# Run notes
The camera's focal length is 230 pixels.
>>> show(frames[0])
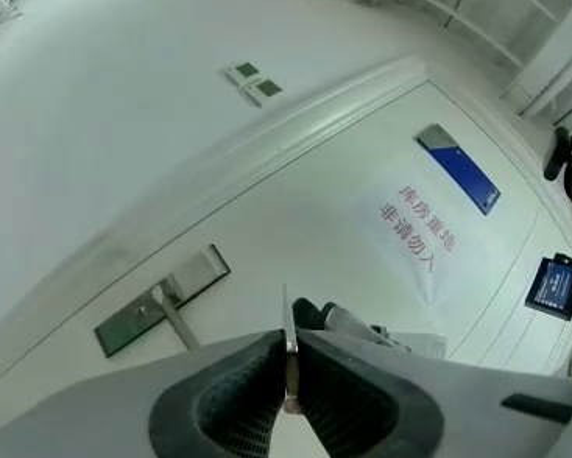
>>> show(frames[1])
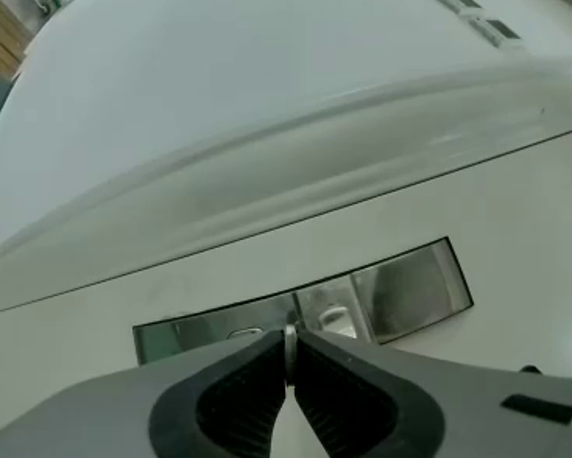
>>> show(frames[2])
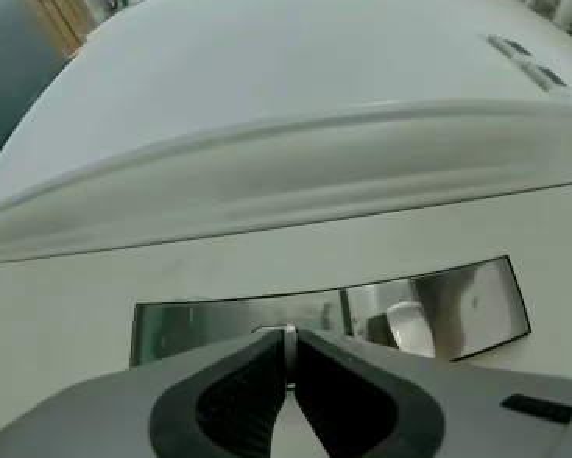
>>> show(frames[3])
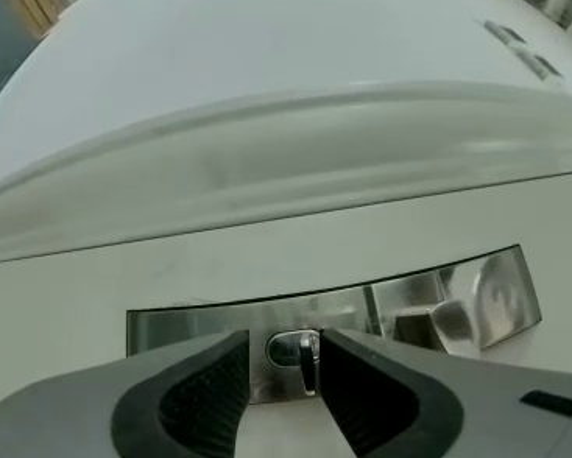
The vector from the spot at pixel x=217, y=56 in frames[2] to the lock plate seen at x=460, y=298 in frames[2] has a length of 507 mm.
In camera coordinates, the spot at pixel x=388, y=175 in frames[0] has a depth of 533 mm.
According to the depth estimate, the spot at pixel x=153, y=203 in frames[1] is 235 mm from the camera.
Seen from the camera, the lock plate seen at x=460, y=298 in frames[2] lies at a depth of 150 mm.
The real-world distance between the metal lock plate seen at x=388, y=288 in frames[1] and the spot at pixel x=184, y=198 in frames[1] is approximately 215 mm.
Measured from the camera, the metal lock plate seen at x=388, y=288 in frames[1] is 190 mm away.
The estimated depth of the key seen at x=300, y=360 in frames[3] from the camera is 138 mm.
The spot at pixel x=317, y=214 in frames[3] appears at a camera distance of 179 mm.
